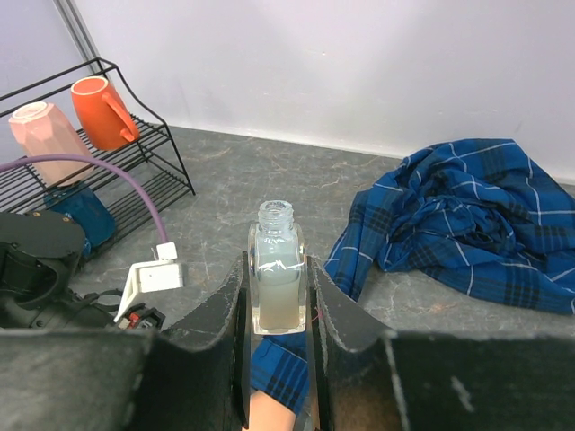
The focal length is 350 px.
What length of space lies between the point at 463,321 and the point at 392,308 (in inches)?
3.73

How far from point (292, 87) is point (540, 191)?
1.645ft

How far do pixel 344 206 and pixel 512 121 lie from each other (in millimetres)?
345

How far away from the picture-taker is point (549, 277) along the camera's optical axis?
0.476m

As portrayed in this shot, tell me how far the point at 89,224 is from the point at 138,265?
0.352 metres

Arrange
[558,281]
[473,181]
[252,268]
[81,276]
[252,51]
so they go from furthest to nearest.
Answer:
[252,51], [81,276], [473,181], [558,281], [252,268]

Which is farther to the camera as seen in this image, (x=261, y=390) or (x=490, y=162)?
(x=490, y=162)

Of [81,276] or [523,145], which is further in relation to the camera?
[523,145]

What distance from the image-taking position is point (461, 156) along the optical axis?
0.595 meters

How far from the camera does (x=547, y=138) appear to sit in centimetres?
63.6

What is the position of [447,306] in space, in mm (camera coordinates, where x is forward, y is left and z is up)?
(496, -230, -128)

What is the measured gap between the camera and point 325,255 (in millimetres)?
583

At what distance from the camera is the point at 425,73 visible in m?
0.636

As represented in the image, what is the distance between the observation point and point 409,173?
0.602 m

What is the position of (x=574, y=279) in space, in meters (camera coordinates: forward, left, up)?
(0.459, -0.381, -0.084)

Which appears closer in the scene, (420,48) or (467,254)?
(467,254)

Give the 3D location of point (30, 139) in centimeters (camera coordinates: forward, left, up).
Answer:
(49.9, 36.6, 11.0)

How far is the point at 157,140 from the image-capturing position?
2.863 ft

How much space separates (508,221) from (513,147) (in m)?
0.130

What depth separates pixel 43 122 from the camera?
0.498 meters

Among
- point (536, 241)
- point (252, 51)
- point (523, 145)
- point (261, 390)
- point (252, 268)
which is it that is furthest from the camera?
point (252, 51)

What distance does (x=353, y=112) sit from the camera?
29.34 inches

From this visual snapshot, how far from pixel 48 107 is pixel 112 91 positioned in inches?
4.07
